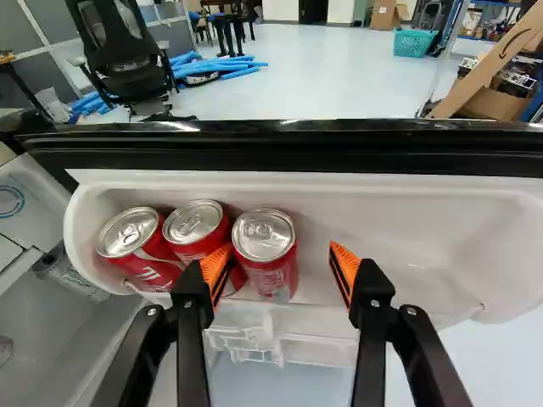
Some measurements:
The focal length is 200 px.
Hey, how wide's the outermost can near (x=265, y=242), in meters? It's about 0.048 m across.
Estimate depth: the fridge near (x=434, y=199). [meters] Maybe 0.161 m.
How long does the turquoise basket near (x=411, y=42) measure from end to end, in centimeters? It's 49.1 cm long.
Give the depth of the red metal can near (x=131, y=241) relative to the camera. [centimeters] The camera is 17.1 cm from the red metal can near (x=131, y=241).
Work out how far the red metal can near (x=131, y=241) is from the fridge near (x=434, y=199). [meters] Just about 0.252 m.
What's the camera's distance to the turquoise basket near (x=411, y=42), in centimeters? Maybe 287.3 cm.
